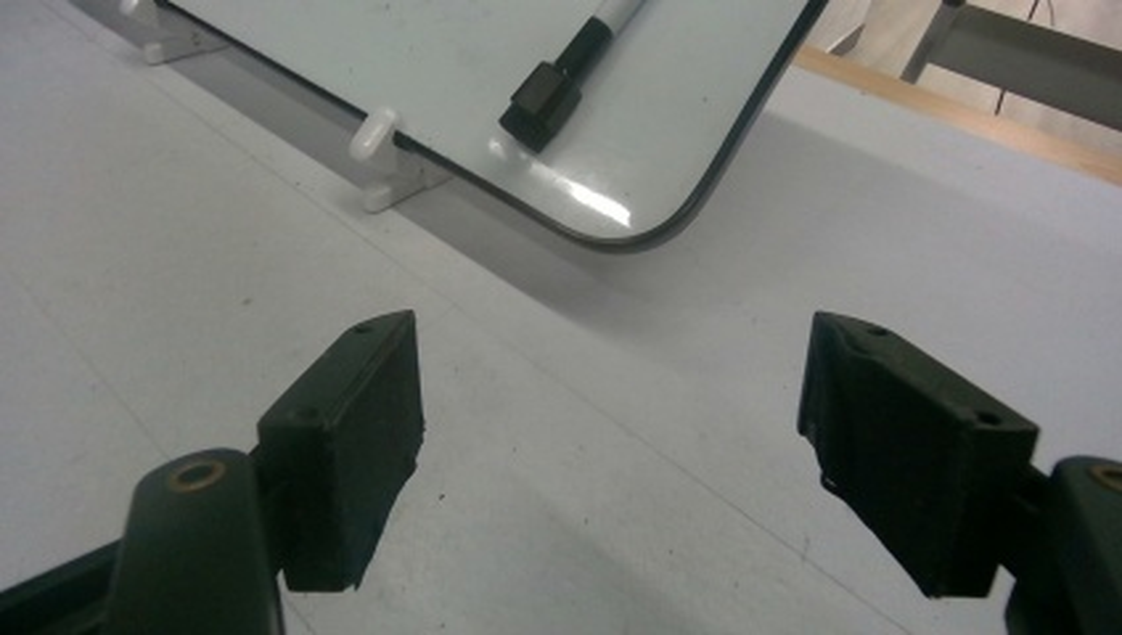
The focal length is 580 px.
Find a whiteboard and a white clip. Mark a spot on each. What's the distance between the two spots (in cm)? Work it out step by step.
Whiteboard: pixel (435, 59), depth ≈ 21.5 cm
White clip: pixel (406, 175), depth ≈ 23.2 cm
Offset across the image ≈ 4.3 cm
Depth offset = 23.2 - 21.5 = 1.7 cm
Distance = √(offset across the image² + depth offset²) = √(4.3² + 1.7²) = 4.6 cm
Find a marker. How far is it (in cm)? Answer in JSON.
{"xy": [546, 96], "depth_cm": 18.3}
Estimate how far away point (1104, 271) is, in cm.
25.4
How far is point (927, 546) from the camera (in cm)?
7.4
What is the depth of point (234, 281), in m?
0.200
